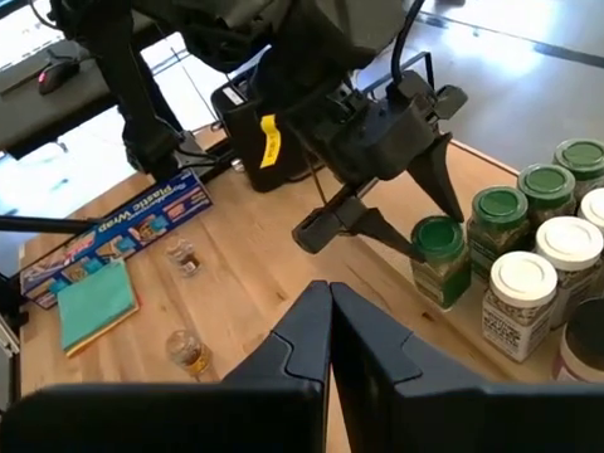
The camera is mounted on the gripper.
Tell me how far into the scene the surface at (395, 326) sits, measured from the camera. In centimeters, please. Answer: 7.8
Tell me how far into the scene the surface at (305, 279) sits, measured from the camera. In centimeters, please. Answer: 56.9
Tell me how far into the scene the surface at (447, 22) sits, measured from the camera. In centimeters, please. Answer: 255.9
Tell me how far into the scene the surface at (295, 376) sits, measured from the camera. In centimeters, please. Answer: 5.9
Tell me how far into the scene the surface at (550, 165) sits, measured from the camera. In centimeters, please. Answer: 37.2
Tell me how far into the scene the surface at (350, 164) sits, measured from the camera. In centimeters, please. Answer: 31.6
